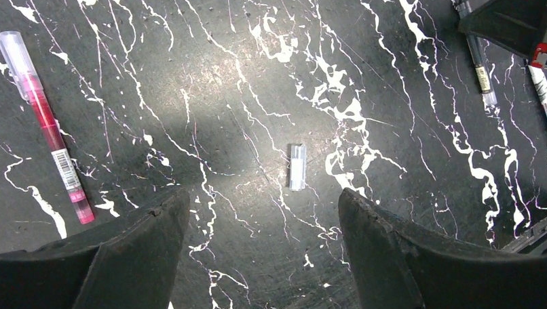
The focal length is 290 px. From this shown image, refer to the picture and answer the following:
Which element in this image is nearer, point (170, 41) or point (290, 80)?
point (170, 41)

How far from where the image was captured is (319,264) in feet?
0.945

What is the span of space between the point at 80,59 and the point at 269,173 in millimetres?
171

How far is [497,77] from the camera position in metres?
0.317

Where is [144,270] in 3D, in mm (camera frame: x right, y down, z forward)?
(-42, 38, 95)

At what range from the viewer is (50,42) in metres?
0.205

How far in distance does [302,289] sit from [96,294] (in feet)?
0.821

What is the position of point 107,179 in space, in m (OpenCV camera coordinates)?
(-0.131, 0.019, 0.227)

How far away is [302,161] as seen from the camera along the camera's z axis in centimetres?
26.3

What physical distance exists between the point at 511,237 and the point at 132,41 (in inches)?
17.94

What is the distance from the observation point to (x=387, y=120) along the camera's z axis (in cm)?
28.7

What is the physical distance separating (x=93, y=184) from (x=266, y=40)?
0.594ft

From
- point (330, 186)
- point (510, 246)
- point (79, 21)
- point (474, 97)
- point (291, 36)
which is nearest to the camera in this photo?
point (79, 21)

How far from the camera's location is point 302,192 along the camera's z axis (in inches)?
10.75

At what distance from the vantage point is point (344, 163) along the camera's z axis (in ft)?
0.921

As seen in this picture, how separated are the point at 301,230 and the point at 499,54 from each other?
0.280 metres

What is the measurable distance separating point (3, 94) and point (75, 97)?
0.148 ft

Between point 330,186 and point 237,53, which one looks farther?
point 330,186

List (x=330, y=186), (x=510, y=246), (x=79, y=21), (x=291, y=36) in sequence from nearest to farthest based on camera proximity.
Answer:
(x=79, y=21)
(x=291, y=36)
(x=330, y=186)
(x=510, y=246)

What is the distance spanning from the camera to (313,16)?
0.835ft

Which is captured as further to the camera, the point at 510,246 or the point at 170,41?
the point at 510,246

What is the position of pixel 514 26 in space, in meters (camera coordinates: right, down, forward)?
(0.202, -0.108, 0.249)

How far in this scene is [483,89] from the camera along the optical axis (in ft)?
1.024
